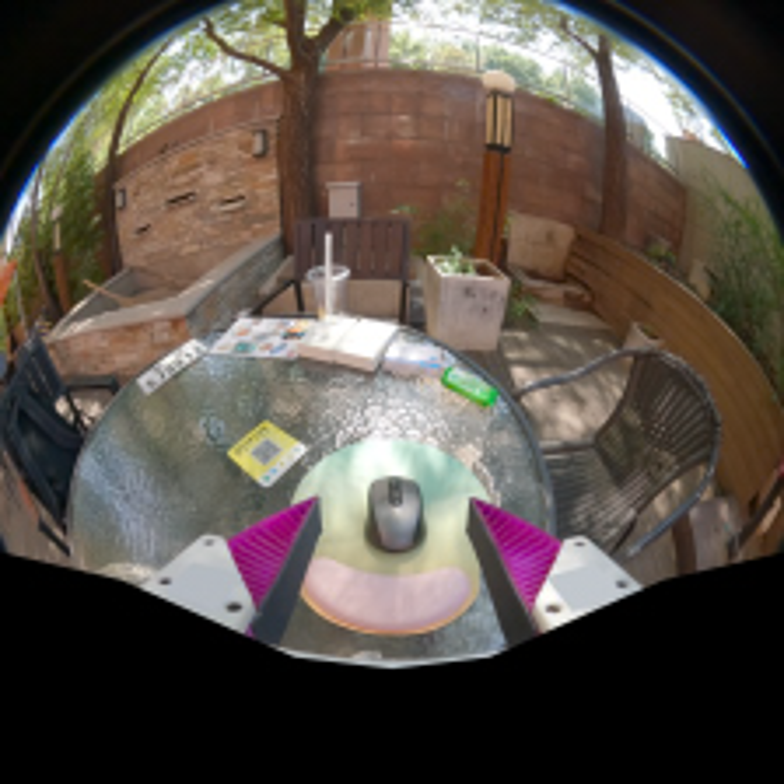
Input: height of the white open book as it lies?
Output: Around 33 mm.
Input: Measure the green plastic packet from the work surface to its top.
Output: Around 20 mm.
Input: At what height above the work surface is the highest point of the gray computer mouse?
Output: Around 38 mm.
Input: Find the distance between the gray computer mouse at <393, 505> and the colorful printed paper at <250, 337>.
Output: Around 490 mm.
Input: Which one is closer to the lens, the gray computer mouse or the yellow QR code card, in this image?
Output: The gray computer mouse.
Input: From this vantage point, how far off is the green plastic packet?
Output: Around 489 mm.
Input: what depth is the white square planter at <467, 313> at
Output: Around 1740 mm.
